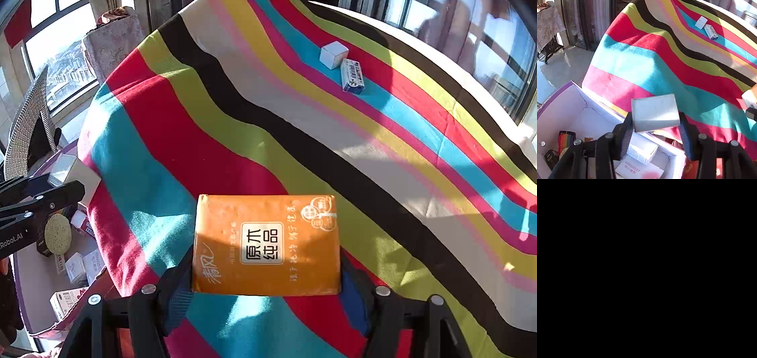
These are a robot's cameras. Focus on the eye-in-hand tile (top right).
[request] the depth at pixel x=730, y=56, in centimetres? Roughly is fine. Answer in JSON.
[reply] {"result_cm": 31}
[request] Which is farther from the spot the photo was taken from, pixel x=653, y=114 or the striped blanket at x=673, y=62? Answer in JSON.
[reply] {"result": "striped blanket at x=673, y=62"}
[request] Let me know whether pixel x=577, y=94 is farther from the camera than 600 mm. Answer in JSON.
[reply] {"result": false}
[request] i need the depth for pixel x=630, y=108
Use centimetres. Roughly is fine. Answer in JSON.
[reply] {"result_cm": 15}
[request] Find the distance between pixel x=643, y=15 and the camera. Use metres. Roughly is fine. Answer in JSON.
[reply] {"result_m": 0.22}
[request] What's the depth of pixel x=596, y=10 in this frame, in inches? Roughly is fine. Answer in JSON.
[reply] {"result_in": 35}
